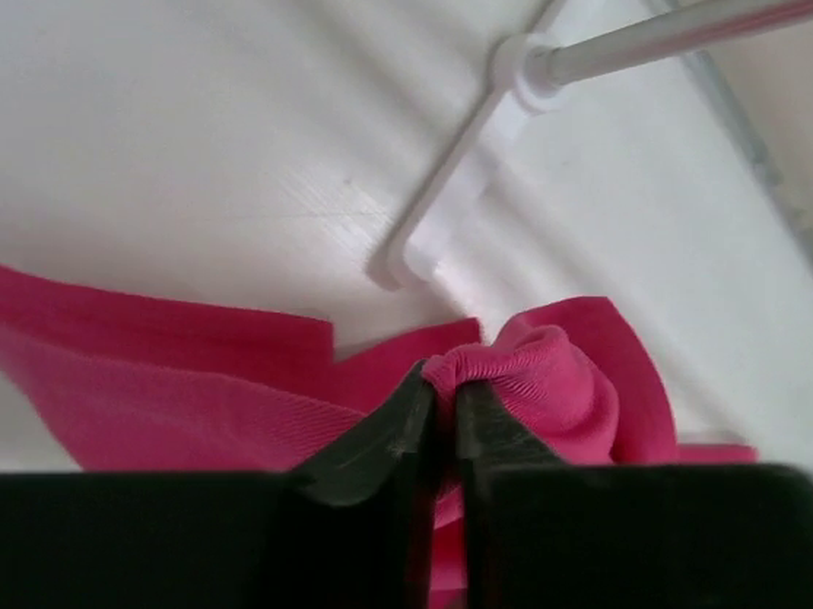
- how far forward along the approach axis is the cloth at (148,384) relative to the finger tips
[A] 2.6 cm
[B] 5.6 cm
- [B] 5.6 cm
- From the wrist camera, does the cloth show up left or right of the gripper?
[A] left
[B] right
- [A] left
